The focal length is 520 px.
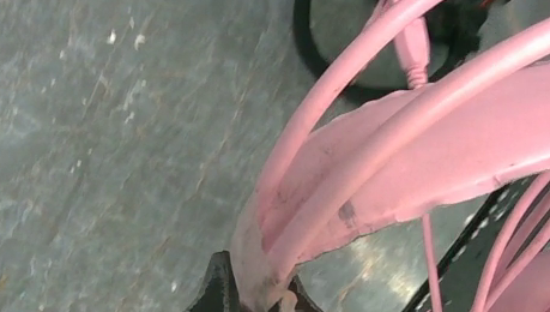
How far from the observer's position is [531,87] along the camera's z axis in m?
0.106

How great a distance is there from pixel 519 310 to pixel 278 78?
332 mm

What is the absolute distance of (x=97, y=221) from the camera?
0.426m

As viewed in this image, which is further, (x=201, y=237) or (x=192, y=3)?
(x=192, y=3)

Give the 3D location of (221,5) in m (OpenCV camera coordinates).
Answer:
(-0.050, -0.138, 0.490)

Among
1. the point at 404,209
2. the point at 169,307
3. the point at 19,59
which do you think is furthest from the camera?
the point at 19,59

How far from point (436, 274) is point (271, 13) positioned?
278 mm

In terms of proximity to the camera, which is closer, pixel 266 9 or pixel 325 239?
pixel 325 239

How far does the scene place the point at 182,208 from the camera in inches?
17.22

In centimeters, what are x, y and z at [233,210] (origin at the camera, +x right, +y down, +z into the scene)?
(-3.6, 4.7, 44.1)

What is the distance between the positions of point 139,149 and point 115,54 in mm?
90

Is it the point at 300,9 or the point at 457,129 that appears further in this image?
the point at 300,9

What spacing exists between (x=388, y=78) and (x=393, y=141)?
1.343ft

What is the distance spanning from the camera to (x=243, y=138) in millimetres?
459

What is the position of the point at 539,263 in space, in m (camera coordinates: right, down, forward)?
(0.091, 0.037, 0.177)

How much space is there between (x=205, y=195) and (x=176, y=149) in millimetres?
47

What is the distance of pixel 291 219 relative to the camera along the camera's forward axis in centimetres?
10.1

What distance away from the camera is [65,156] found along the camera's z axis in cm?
43.7

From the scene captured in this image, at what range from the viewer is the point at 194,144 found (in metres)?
0.453

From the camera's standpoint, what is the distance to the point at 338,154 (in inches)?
4.24

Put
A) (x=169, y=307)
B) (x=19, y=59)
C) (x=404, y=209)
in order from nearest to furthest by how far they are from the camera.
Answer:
(x=404, y=209), (x=169, y=307), (x=19, y=59)

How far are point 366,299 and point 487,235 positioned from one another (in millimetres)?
125

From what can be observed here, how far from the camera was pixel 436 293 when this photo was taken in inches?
17.09
